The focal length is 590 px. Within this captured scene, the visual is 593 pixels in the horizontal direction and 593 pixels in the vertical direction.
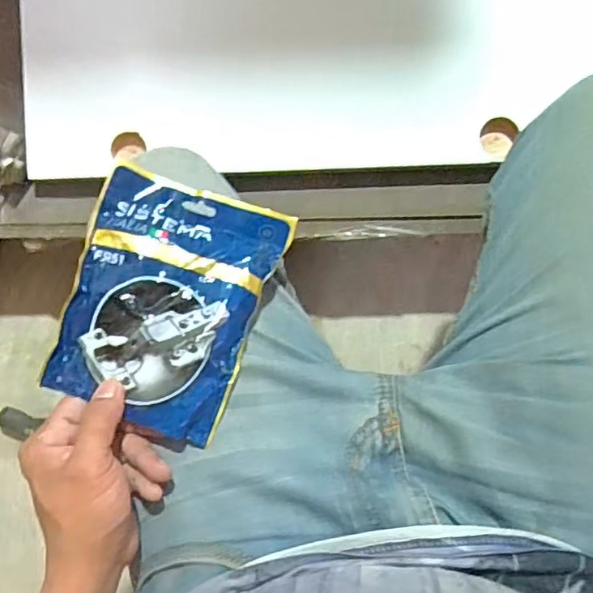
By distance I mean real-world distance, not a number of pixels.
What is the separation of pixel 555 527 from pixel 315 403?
0.539 ft

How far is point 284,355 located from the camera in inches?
16.53

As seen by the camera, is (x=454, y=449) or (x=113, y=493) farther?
(x=454, y=449)

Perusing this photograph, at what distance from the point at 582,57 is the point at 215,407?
1.407 ft

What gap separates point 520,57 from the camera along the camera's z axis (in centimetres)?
51.9

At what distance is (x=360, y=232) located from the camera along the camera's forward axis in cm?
55.8

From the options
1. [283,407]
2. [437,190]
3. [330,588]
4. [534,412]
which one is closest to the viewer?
[330,588]

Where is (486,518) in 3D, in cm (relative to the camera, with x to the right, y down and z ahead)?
(11.8, 13.9, 36.6)

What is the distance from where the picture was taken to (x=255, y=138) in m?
0.581

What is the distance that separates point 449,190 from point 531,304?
0.603ft

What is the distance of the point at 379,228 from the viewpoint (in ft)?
1.822

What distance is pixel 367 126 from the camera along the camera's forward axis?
22.49 inches

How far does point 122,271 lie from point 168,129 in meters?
0.235

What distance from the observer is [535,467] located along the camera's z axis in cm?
35.5

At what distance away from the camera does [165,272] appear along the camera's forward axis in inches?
15.59

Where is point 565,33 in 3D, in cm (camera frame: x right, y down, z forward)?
(23.3, -22.8, 50.9)

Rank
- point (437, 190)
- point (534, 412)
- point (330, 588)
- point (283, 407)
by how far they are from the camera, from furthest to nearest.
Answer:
1. point (437, 190)
2. point (283, 407)
3. point (534, 412)
4. point (330, 588)

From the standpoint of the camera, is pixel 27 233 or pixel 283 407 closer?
pixel 283 407

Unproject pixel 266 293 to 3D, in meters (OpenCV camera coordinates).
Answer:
(-0.022, -0.002, 0.443)

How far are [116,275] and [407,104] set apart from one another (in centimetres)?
32.7

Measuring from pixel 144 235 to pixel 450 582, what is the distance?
28.3 cm

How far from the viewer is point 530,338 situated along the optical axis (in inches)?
14.58

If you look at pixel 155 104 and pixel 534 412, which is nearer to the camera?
pixel 534 412
